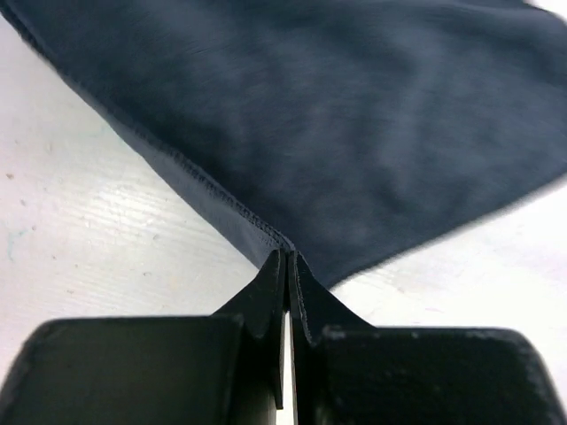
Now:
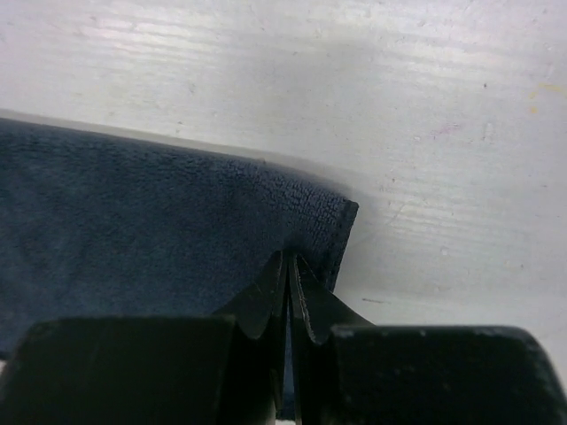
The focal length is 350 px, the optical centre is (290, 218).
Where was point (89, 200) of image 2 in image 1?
out of view
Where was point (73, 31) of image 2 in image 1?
out of view
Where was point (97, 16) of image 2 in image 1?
out of view
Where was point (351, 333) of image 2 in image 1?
on the gripper
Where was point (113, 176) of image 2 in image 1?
out of view
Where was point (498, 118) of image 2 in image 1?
out of view
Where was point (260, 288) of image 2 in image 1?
on the gripper
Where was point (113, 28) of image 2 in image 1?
out of view
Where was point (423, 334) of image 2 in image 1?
on the gripper
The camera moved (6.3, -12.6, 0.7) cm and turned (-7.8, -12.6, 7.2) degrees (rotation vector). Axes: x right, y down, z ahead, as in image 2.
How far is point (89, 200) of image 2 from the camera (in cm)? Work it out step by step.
In image 1: out of view, so can't triangulate
Estimated depth ≈ 16.0 cm
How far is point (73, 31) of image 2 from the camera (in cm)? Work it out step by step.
In image 1: out of view, so can't triangulate
Estimated depth ≈ 13.9 cm
